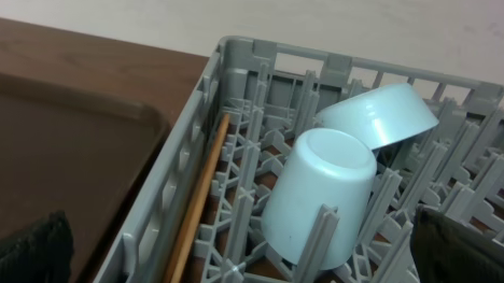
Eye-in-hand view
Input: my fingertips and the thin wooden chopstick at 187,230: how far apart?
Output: approximately 0.189 m
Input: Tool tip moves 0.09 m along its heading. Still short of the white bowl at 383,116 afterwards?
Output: yep
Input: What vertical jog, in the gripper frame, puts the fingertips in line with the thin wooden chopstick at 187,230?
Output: 0.126 m down
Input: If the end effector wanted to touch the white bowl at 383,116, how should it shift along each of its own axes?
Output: 0.127 m right, 0.057 m down and 0.199 m forward
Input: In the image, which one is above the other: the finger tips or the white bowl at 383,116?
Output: the white bowl at 383,116
